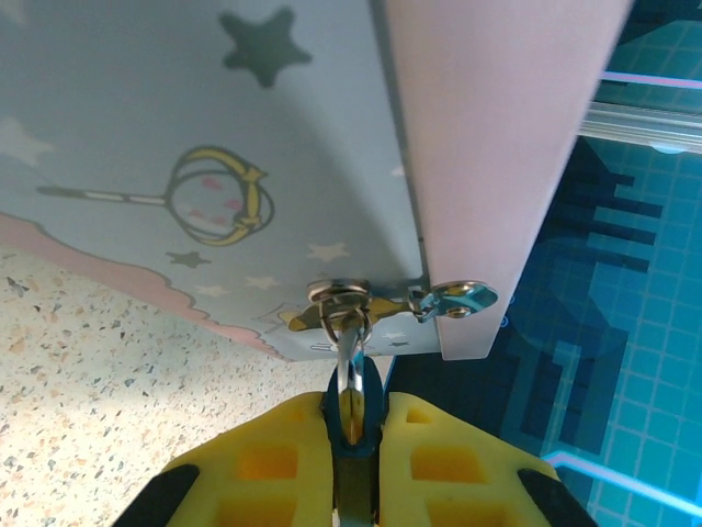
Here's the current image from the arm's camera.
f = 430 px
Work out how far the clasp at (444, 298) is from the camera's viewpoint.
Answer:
0.076 m
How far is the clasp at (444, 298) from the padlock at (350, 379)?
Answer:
0.022 m
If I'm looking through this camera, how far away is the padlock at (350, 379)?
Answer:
0.072 m
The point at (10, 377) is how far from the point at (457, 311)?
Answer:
0.122 m
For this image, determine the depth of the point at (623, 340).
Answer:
0.598 m
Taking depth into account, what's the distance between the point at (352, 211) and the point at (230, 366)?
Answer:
0.185 m
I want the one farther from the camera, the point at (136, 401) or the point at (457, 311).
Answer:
The point at (136, 401)
